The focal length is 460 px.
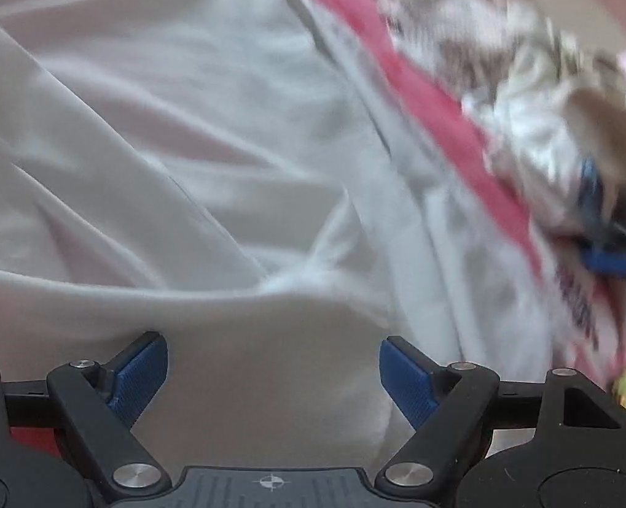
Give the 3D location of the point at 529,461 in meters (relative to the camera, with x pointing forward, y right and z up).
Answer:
(0.065, 0.037, -0.035)

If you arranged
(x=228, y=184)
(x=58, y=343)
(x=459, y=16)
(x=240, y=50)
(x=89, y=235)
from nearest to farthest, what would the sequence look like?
1. (x=58, y=343)
2. (x=89, y=235)
3. (x=228, y=184)
4. (x=240, y=50)
5. (x=459, y=16)

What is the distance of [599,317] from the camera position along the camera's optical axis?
1.889ft

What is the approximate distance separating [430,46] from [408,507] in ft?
2.39

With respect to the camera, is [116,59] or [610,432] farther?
[116,59]

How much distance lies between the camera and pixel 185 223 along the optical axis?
0.18m

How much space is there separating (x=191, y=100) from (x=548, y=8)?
4.728 ft

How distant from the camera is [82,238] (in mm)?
154

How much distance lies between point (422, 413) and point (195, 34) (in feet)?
0.95

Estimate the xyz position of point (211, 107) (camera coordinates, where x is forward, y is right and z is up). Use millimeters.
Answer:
(255, -59, 87)

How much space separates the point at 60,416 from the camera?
0.260ft

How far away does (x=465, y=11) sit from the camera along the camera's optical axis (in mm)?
677

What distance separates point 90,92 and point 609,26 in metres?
1.49

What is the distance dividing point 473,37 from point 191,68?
575 mm

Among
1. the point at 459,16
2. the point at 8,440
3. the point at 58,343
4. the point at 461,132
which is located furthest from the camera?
the point at 459,16

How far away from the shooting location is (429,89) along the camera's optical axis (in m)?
0.59

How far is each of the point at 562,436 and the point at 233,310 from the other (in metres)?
0.11

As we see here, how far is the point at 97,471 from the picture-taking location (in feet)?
0.20

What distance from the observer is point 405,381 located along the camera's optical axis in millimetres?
124

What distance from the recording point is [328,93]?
32.8cm

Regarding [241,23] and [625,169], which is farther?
[625,169]

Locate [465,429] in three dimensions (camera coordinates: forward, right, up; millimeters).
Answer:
(78, 29, -33)

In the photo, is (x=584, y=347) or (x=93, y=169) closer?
(x=93, y=169)
